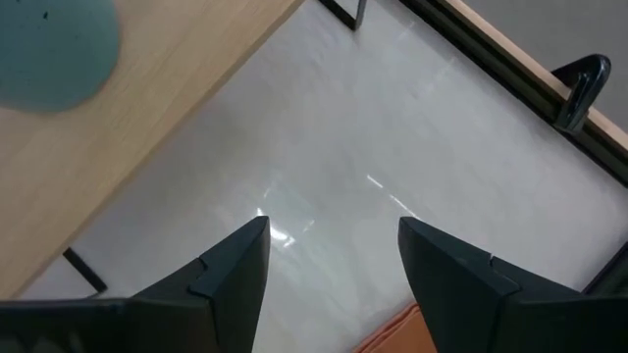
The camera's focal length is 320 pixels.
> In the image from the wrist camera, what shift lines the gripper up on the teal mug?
13.9 centimeters left; 6.7 centimeters up
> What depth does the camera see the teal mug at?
15.9 centimeters
